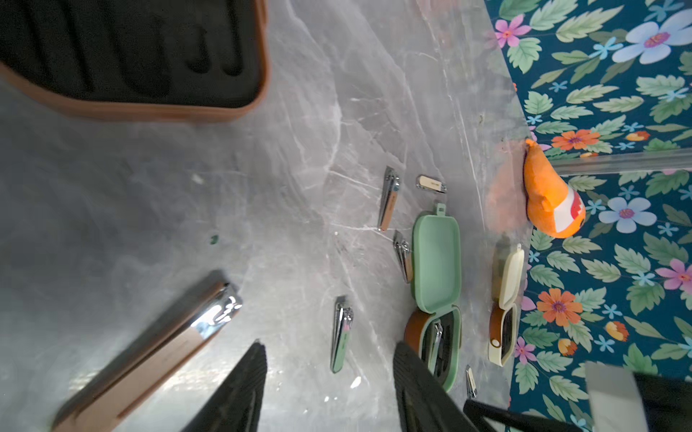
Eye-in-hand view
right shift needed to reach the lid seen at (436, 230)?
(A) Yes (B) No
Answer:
A
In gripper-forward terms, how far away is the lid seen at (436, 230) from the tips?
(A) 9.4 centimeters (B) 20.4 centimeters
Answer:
B
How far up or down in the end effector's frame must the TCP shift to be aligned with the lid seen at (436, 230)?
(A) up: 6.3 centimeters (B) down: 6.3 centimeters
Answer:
B
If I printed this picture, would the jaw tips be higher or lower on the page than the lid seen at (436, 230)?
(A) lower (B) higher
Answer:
A
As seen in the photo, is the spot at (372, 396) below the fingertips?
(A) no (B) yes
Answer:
B
